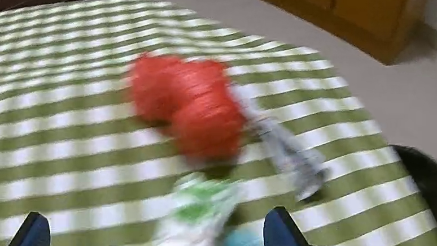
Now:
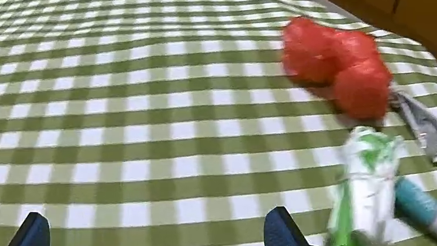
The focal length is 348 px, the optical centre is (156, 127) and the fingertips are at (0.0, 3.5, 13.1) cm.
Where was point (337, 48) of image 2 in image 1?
[174, 86]
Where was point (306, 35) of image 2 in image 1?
[148, 72]
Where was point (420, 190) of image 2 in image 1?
[258, 245]
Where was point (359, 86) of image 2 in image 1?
[197, 125]
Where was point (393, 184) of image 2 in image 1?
[214, 241]
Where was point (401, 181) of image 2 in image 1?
[231, 234]
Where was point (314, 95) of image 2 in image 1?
[160, 136]
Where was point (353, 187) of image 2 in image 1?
out of view
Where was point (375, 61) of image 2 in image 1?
[218, 93]
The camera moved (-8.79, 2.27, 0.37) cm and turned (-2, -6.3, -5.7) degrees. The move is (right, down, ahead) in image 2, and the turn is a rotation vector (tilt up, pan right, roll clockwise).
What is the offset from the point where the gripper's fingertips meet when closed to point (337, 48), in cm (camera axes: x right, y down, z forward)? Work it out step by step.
Same point in image 1: (174, 86)
Lens distortion: too large to triangulate
Depth ~ 21.7 cm
Right of the camera ~ 12.8 cm
Down from the camera ~ -5.5 cm
Offset = (right, down, depth) - fingertips = (12.8, -5.5, 21.7) - (0.0, 3.5, 13.1) = (12.8, -9.0, 8.6) cm
Between the fingers? no
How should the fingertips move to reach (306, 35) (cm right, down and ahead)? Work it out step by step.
Same point in image 1: (148, 72)
Lens distortion: too large to triangulate
Depth ~ 23.9 cm
Right of the camera ~ 11.4 cm
Down from the camera ~ -7.0 cm
Offset = (right, down, depth) - fingertips = (11.4, -7.0, 23.9) - (0.0, 3.5, 13.1) = (11.4, -10.5, 10.8) cm
Between the fingers? no
